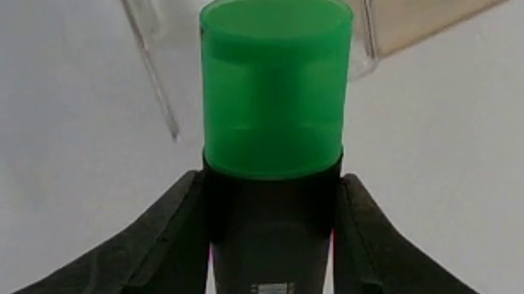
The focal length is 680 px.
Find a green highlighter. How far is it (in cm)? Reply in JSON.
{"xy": [275, 47], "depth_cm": 11.8}
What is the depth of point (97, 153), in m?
0.300
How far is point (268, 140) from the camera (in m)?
0.125
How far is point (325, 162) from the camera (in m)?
0.132
